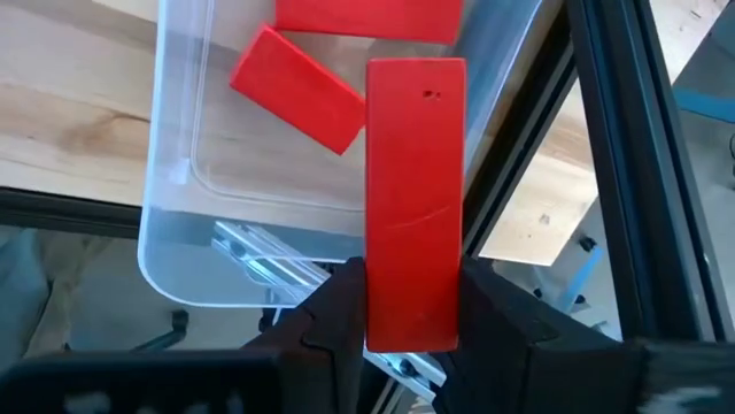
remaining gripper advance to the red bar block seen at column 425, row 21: 4.0 inches
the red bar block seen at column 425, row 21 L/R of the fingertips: Right
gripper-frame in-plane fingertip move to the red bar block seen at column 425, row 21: Right: 0.6 inches, up: 3.0 inches
